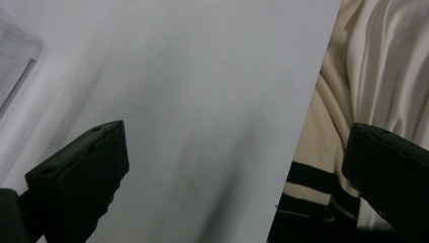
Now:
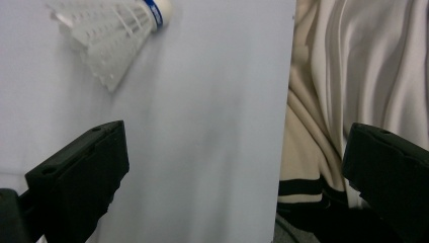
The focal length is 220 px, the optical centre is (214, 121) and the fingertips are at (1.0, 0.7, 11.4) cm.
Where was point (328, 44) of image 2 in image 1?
[370, 28]
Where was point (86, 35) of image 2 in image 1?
out of view
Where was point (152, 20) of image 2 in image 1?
out of view
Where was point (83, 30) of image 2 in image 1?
out of view
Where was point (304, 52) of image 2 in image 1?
[342, 35]
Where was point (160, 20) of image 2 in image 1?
out of view
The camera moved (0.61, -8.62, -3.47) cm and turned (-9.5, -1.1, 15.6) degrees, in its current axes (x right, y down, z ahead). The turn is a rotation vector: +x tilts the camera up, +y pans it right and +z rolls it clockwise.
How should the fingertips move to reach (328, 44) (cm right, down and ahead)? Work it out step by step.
In image 1: (370, 28)
Lens distortion: small
With the camera's turn undone = (370, 28) rotated by (9.5, 1.1, -15.6) degrees = (354, -66)
Parallax in y = -66 - 44 = -110 px
Pixels from centre = -66 - 121 = -187 px
Depth = (focal length * move down - pixels from centre * move ahead) / parallax = (220 * (-8.62) - (-187) * (-3.47)) / (-110) = (-1896.4 - 648.89) / (-110) = -2545.29 / (-110) = 23.1 cm
Right of the camera: about 12.0 cm
Down from the camera: about -8.3 cm
Offset = (right, down, depth) - fingertips = (12.0, -8.3, 23.1) - (1.0, 0.7, 11.4) = (11.0, -9.0, 11.7) cm
Between the fingers? no
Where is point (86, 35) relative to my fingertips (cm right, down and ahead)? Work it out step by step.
In image 1: out of view, so can't triangulate
Depth by eye: about 12.7 cm
Right of the camera = (x - centre x) * depth / focal length = (86 - 214) * 12.7 / 220 = -7.4 cm
Down from the camera = (y - centre y) * depth / focal length = (35 - 121) * 12.7 / 220 = -5.0 cm
Offset = (right, down, depth) - fingertips = (-7.4, -5.0, 12.7) - (1.0, 0.7, 11.4) = (-8.4, -5.7, 1.3) cm
Between the fingers? no
